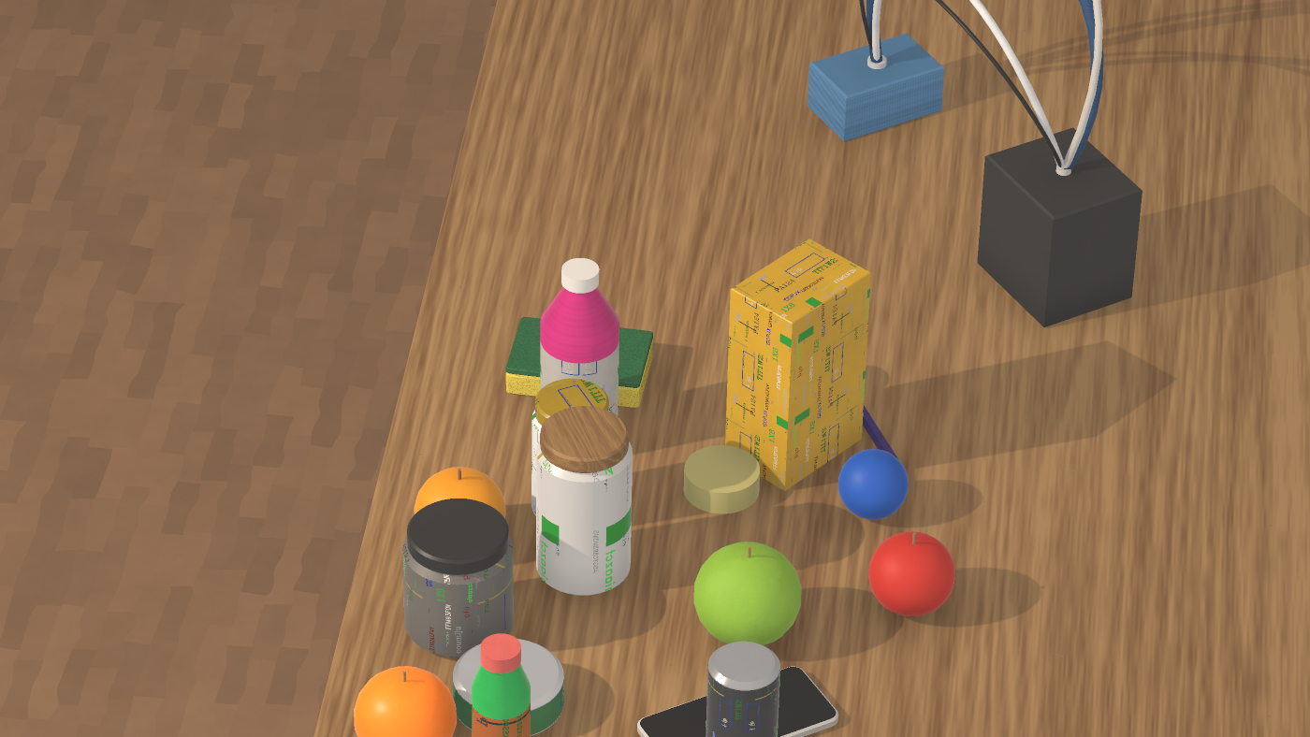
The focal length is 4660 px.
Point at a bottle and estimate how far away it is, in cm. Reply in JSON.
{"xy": [501, 690], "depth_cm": 342.9}
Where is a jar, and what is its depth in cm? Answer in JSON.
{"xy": [458, 576], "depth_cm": 355.8}
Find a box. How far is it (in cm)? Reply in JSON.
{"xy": [797, 362], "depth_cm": 370.4}
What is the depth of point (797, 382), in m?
3.718
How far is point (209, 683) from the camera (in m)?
4.758
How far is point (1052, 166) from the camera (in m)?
3.942
